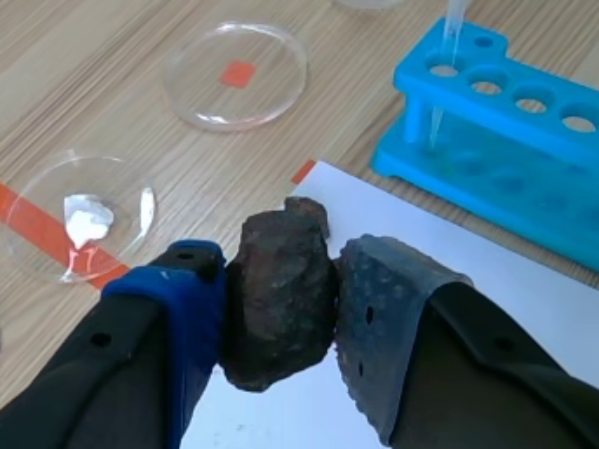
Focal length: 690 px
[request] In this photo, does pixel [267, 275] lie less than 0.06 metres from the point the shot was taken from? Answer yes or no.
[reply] no
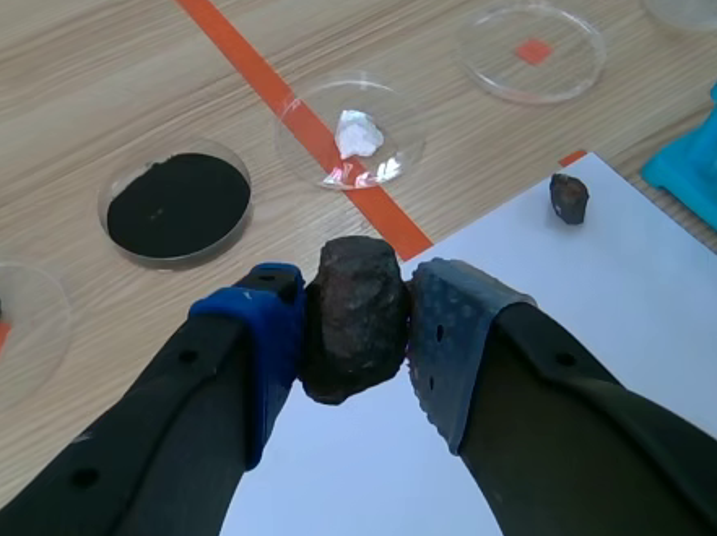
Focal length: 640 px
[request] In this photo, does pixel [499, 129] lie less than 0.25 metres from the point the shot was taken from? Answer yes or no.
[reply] no
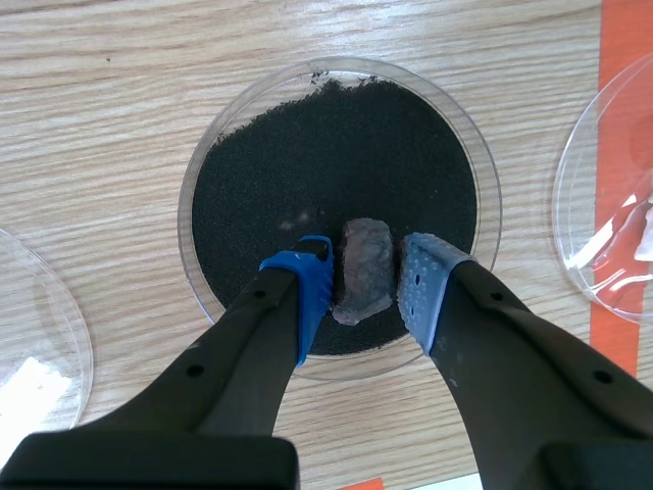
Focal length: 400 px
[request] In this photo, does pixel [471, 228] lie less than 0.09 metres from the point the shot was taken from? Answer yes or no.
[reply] no
